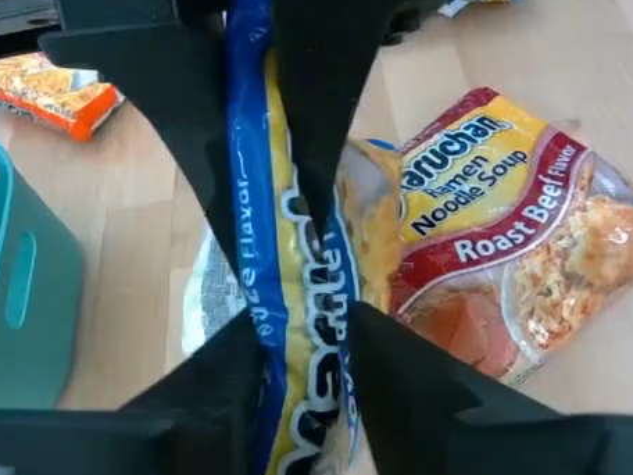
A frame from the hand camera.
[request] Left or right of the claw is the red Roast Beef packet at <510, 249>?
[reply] right
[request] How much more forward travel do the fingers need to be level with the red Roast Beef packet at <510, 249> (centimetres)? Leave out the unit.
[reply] 7.4
